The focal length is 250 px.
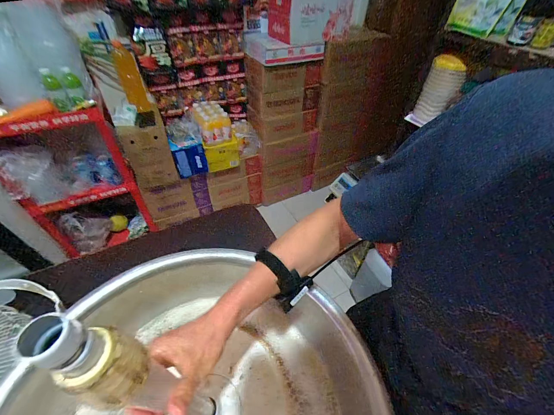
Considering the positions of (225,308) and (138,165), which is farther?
(138,165)

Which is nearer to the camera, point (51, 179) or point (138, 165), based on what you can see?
point (51, 179)

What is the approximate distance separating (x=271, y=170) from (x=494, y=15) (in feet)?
3.865

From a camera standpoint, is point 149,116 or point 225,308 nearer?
point 225,308

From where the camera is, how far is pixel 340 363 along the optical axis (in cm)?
54.6

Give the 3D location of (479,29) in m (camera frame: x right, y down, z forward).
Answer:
(0.641, -0.562, 0.800)

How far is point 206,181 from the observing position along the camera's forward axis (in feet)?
5.048

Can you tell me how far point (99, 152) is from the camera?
115.8 centimetres

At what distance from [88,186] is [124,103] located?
0.442 meters

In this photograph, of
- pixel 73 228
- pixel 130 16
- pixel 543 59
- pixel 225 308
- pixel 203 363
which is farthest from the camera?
pixel 73 228

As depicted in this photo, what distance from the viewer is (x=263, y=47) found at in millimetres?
1310

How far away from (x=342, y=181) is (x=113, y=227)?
51.71 inches

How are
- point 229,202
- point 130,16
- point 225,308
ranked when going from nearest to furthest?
1. point 225,308
2. point 130,16
3. point 229,202

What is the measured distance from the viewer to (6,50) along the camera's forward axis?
846 mm

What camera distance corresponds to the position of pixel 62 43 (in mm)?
907

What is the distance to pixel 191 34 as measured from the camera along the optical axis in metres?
1.245

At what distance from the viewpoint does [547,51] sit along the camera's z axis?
2.470ft

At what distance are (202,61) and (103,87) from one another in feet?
1.560

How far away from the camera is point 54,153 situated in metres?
1.063

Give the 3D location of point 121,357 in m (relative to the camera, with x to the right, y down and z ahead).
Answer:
(-0.108, 0.105, 0.176)

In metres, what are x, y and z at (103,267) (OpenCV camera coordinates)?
(-0.586, 0.202, 0.855)

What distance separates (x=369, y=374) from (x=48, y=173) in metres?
1.391

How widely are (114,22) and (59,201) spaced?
0.833m
